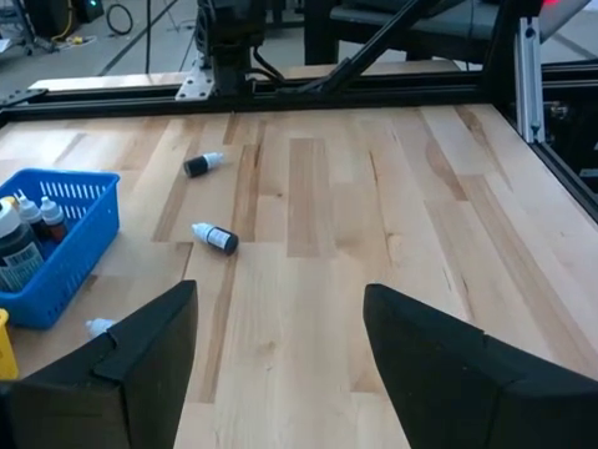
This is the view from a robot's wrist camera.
distance gripper fingertips→the blue basket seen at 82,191?

33.4 centimeters

Should the end effector go left or right so it's aligned with the small bottle seen at 209,232?

left

Along the gripper's pointing direction, would the small bottle seen at 209,232 lie beyond a 41 centimeters advance? Return a boolean.

false

